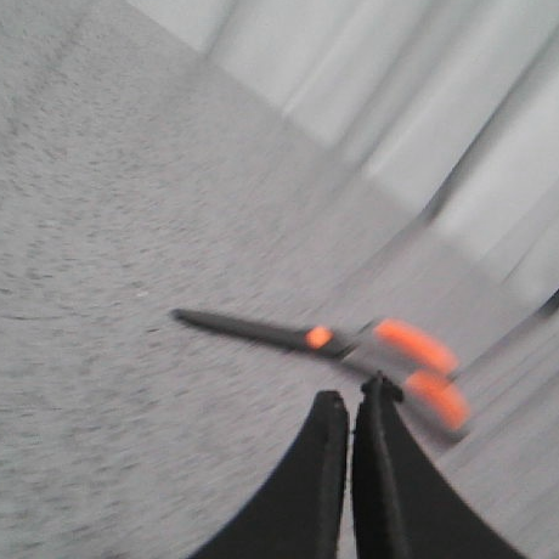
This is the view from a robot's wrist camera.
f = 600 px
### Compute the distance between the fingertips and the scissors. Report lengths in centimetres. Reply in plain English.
The gap between the jaw tips and the scissors is about 24.5 cm.

